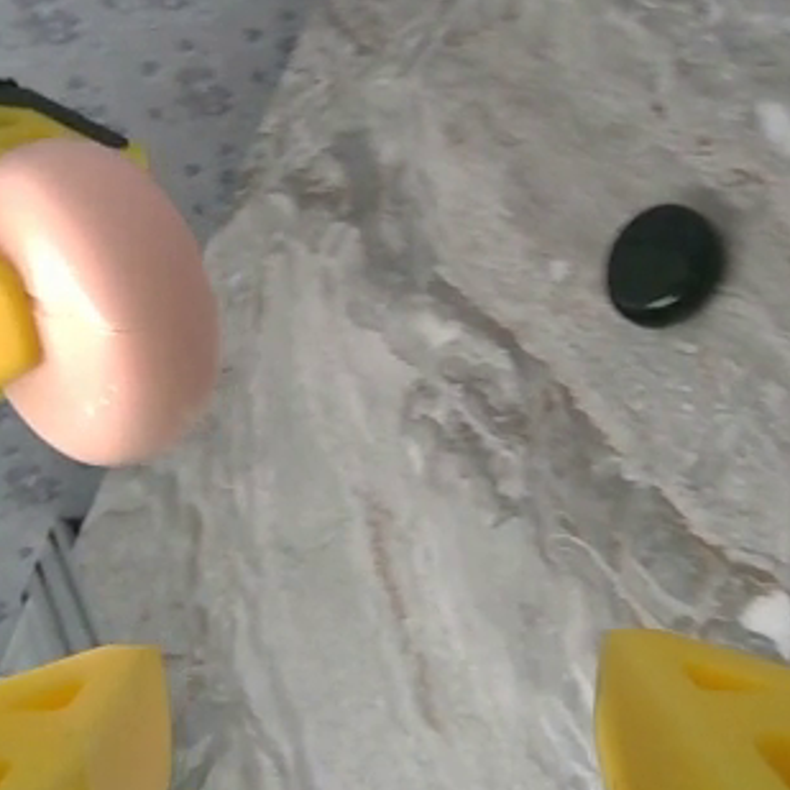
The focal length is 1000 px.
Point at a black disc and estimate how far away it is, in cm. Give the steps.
Location: (663, 274)
Opposite edges: (618, 311), (707, 223)
Apparent span = sqrt((707 - 618)**2 + (311 - 223)**2) = 125 px
Actual span ~ 4.7 cm
Depth = focal length * actual span / apparent span = 1000 * 4.7 / 125 = 37.6 cm
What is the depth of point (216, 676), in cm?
56.8
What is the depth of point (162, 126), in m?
0.757
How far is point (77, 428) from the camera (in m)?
0.144
